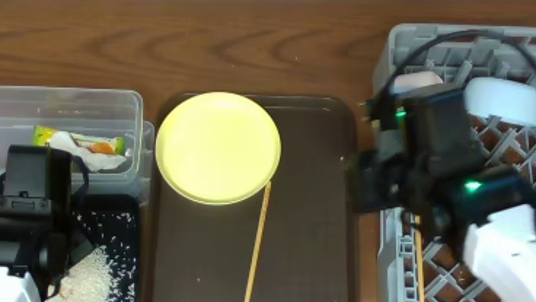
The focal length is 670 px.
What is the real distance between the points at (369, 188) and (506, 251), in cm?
22.5
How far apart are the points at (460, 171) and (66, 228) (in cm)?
41.0
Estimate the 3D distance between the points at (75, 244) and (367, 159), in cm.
33.0
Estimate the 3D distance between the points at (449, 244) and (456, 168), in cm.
7.3
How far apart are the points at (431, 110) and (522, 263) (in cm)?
16.1
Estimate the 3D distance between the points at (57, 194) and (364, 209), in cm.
32.6
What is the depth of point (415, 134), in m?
0.619
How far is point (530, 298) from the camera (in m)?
0.493
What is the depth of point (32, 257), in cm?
53.4
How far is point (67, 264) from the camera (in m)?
0.724
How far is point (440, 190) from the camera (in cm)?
57.0
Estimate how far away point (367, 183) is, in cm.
72.1
